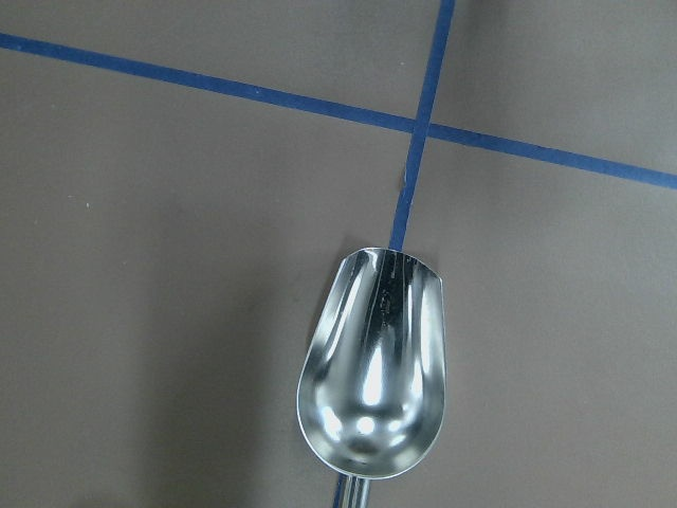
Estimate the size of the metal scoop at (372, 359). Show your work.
True span ≈ 15.1 cm
Edge pixels: (368, 478), (376, 249)
Span in the image = √((376 - 368)² + (478 - 249)²) = 229 px
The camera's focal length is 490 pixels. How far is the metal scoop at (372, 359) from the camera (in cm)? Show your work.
Distance = focal length × true span / span in the image = 490 × 15.1 / 229 = 32.3 cm
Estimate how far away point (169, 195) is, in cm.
34.7
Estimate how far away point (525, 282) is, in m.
0.356
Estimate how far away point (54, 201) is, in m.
0.345
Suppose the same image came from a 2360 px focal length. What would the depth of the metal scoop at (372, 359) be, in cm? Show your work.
Distance = focal length × true span / span in the image = 2360 × 15.1 / 229 = 155.6 cm
